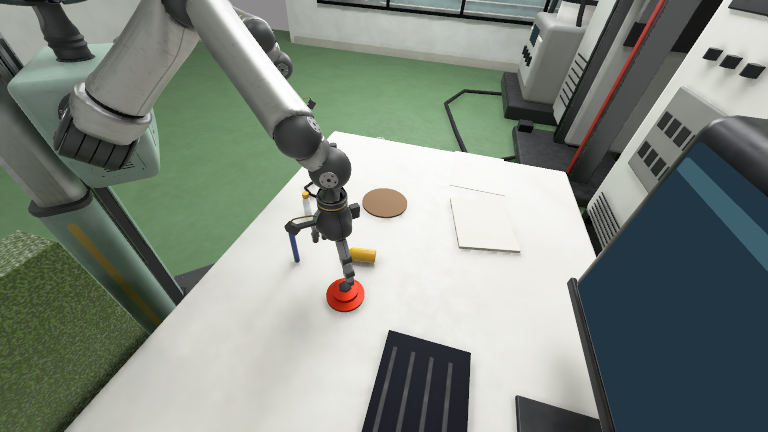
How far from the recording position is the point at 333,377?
65.7 centimetres

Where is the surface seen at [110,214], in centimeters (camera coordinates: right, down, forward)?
(-78.9, -0.4, 85.4)

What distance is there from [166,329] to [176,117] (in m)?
3.281

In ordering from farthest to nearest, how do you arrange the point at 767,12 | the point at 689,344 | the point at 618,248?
the point at 767,12 > the point at 618,248 > the point at 689,344

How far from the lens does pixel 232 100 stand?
360.3 cm

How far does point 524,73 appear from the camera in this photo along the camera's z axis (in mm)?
3721

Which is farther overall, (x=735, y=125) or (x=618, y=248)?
(x=618, y=248)

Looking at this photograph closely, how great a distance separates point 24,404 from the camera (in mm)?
510

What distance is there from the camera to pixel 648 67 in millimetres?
1877

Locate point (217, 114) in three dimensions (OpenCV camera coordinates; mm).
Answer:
(-1851, -1128, 3292)

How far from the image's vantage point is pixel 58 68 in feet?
2.021

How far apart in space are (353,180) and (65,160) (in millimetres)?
810

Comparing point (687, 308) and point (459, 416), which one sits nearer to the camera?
point (687, 308)

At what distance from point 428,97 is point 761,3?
315.7 cm

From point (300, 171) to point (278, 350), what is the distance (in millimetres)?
756

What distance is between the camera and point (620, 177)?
1754 mm

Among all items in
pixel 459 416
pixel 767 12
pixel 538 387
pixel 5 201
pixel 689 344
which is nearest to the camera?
pixel 689 344

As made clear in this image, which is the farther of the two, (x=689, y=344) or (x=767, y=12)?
(x=767, y=12)

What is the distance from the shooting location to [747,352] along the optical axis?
283mm

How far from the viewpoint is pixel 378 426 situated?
1.882 feet

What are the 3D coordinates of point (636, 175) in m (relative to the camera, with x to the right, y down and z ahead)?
(1.360, -0.218, 1.595)

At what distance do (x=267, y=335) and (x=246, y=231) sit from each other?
388mm

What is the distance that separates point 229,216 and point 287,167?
701 mm
